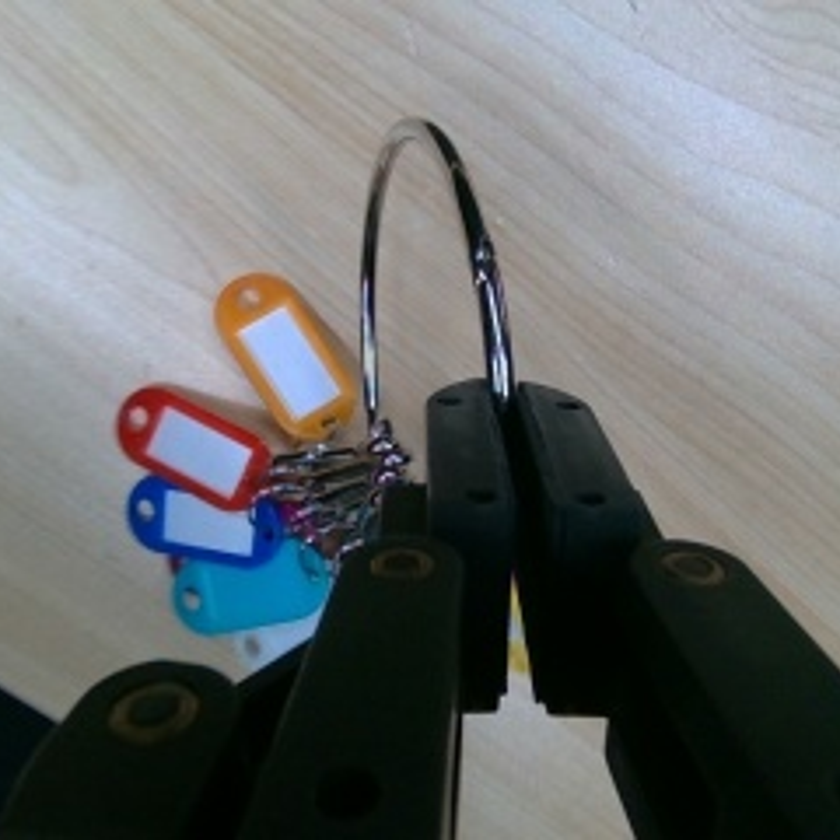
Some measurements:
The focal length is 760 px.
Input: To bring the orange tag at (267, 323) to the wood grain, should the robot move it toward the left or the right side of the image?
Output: right
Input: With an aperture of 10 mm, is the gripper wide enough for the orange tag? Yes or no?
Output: No.
